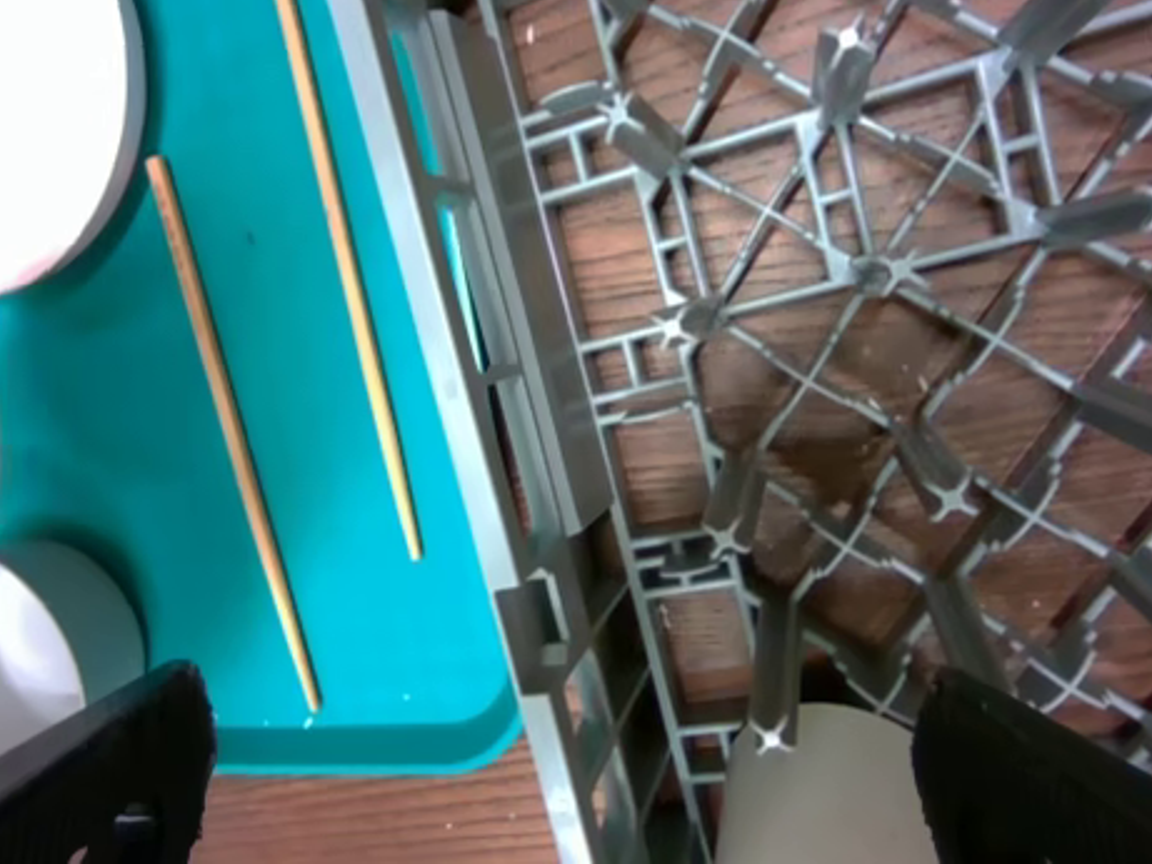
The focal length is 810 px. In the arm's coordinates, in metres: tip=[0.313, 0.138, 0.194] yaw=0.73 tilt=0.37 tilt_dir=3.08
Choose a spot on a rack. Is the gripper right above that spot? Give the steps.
Rack: at (893, 293)
Spot straight below the gripper: (710, 427)
Offset right in the picture: about 0.056 m
Offset up in the picture: about 0.046 m
Picture right, in the arm's axes = (cos(yaw), sin(yaw)) = (cos(0.73), sin(0.73)) = (0.745, 0.667)
Picture up, in the arm's axes = (-sin(yaw), cos(yaw)) = (-0.667, 0.745)
Move = offset right * picture right + offset up * picture up = 0.056 * (0.745, 0.667) + 0.046 * (-0.667, 0.745) = (0.011, 0.072) m
New position = tip + move = (0.313, 0.138) + (0.011, 0.072) = (0.324, 0.210) m
Length of the move = sqrt(0.011^2 + 0.072^2) = 0.073 m
Lined up (within 0.02 m)? 0.073 >= 0.02, so no
